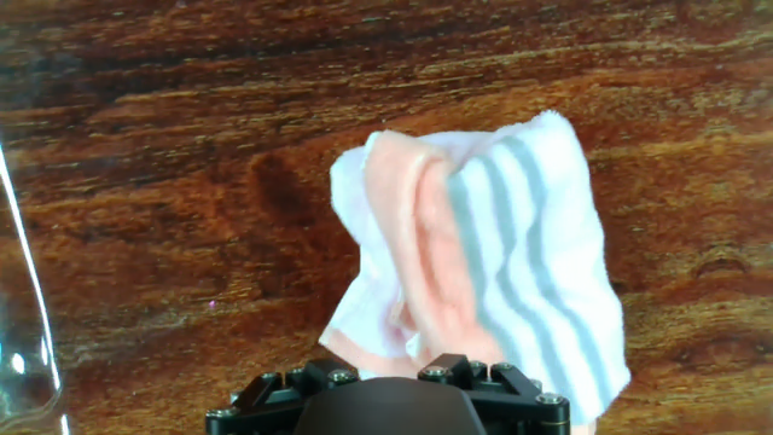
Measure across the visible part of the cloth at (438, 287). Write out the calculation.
True size: about 16.7 cm
Edges: (342, 299), (606, 267)
Size in pixels = sqrt((606 - 342)^2 + (299 - 267)^2) = 266 px
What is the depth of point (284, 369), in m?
0.38
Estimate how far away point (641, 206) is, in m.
0.36
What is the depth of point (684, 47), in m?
0.35
